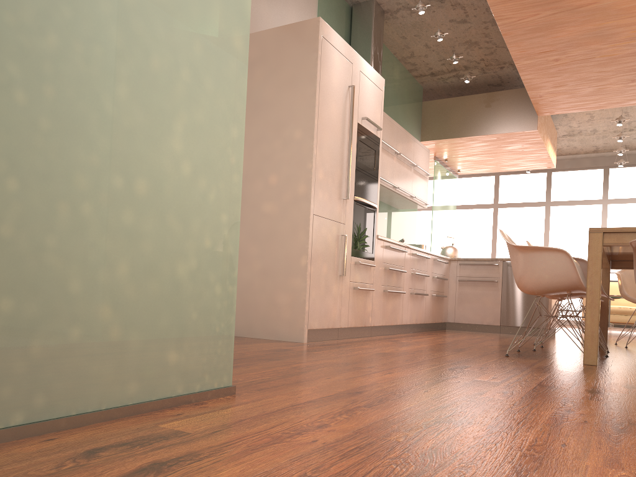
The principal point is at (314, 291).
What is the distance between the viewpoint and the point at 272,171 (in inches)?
157

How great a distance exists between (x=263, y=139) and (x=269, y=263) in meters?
0.92

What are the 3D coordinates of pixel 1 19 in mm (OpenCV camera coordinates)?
(-604, -526, 1060)

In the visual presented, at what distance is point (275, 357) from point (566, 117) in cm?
795

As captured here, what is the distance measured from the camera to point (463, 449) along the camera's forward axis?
3.96 ft

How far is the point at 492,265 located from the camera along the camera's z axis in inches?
258

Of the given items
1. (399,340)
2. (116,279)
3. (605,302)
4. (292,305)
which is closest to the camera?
(116,279)

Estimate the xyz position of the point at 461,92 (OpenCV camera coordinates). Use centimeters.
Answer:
(213, -289, 794)

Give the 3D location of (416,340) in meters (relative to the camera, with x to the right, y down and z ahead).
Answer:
(0.87, 0.41, 4.67)

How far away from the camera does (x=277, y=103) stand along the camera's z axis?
13.0ft

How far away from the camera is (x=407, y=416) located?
5.01 ft

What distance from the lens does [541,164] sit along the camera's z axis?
28.8 ft

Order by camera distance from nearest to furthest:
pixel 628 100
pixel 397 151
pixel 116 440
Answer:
pixel 116 440 → pixel 397 151 → pixel 628 100

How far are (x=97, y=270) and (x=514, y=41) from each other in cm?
506

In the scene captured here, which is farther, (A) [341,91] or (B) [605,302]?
(B) [605,302]

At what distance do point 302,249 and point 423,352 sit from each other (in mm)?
1083

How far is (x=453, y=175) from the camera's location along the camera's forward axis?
31.0 ft

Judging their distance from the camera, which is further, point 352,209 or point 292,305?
point 352,209

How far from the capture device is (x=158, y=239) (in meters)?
1.43

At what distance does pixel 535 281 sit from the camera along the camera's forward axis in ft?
11.6

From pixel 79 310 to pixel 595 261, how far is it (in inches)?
117

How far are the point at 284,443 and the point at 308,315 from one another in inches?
105

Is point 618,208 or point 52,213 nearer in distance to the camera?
point 52,213
